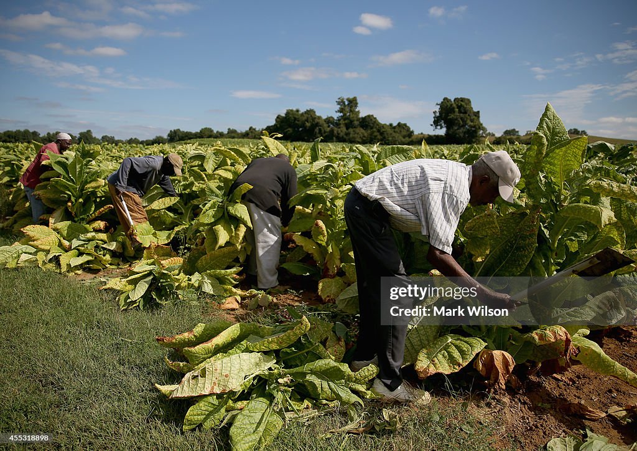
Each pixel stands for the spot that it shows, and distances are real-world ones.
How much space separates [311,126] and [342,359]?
3728cm

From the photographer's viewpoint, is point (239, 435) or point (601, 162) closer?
point (239, 435)

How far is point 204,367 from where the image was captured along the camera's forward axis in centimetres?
251

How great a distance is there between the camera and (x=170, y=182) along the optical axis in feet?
18.1

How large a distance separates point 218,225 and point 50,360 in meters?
1.82

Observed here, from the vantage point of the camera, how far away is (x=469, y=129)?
1529 inches

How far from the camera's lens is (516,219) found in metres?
2.89

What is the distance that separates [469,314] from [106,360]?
8.41ft

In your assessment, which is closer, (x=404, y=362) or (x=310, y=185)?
(x=404, y=362)

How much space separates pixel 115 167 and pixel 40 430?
5.10 m

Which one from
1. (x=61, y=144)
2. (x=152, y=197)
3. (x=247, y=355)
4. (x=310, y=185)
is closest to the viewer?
(x=247, y=355)

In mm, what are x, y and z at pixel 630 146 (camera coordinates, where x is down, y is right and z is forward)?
(-733, 2881, 3924)

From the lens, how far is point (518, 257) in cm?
291

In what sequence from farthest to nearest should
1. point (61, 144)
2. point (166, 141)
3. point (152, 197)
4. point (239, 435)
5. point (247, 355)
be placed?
point (166, 141) → point (61, 144) → point (152, 197) → point (247, 355) → point (239, 435)

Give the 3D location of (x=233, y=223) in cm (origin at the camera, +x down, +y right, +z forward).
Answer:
(-2, -87, 436)

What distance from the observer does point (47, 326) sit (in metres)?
3.48

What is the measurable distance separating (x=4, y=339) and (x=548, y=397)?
396 centimetres

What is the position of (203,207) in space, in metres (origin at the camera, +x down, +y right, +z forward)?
(-0.18, -1.20, 4.40)

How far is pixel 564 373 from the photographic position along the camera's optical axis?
2947 mm

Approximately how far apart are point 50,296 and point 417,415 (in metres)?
3.58

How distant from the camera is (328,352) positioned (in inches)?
116

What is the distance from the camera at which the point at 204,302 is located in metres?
3.96

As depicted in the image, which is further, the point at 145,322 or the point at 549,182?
the point at 145,322
